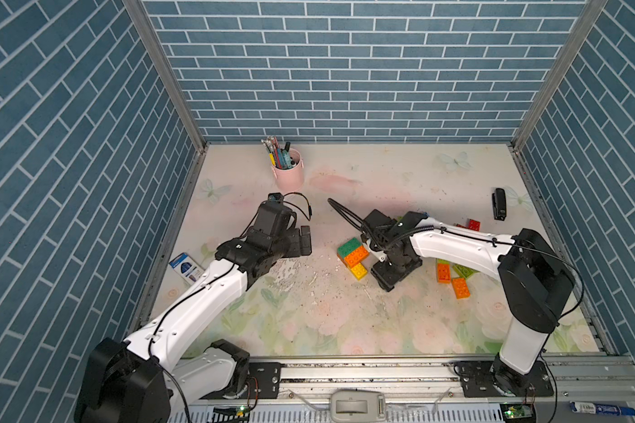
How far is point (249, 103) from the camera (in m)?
1.127
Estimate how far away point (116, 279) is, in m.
0.817
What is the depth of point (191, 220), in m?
1.033
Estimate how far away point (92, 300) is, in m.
0.740
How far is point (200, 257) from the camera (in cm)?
94.1
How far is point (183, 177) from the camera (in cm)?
117.0
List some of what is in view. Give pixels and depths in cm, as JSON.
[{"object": "grey handheld device", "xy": [347, 407], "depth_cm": 69.9}, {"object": "black small box", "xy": [497, 199], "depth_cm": 104.4}, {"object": "orange lego brick", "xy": [461, 290], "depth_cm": 87.3}, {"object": "blue white card box", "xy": [176, 261], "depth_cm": 92.3}, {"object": "orange lego brick", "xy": [443, 273], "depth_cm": 90.8}]
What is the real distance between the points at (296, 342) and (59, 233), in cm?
55.1
